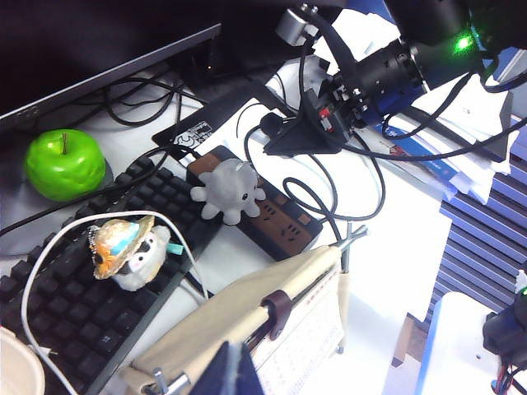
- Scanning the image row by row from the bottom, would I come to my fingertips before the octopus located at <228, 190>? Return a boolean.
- True.
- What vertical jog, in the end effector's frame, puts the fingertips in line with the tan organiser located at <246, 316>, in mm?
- Down 127 mm.
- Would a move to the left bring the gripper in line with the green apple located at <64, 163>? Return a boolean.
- True
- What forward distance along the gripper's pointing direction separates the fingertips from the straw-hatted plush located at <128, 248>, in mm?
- 212 mm.
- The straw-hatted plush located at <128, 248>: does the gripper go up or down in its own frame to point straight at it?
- Down.
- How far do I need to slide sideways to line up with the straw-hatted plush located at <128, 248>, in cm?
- Left 12.2 cm.
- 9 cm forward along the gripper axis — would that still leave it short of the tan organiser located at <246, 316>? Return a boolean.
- True
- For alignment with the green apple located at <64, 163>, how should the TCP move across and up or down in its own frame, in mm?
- Left 213 mm, down 82 mm.
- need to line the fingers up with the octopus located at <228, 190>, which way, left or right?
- Left.
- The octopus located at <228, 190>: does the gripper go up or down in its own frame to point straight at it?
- Down.
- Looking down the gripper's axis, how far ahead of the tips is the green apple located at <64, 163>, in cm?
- 30.1 cm.
